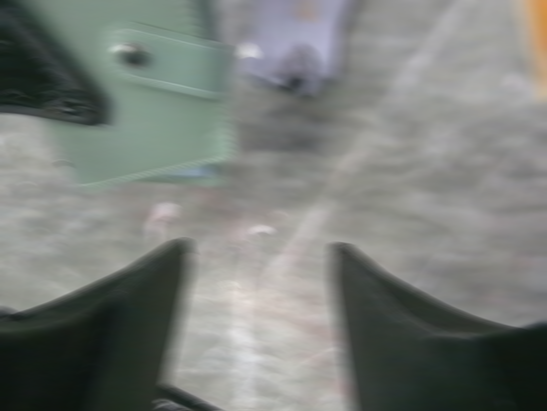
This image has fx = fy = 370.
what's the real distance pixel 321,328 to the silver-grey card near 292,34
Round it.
Approx. 7 inches.

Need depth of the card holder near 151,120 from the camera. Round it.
Approx. 6 inches.

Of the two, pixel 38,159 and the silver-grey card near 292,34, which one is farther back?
Pixel 38,159.

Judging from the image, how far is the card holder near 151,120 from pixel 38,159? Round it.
Approx. 9 inches.

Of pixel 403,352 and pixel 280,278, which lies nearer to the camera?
Pixel 403,352.

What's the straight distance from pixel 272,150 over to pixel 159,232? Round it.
Approx. 4 inches.

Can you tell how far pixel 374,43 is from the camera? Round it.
Approx. 9 inches.

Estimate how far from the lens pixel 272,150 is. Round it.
Approx. 10 inches.

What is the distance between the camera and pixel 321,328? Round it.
Approx. 9 inches.

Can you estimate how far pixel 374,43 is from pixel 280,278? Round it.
Approx. 6 inches.

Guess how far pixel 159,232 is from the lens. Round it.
Approx. 11 inches.

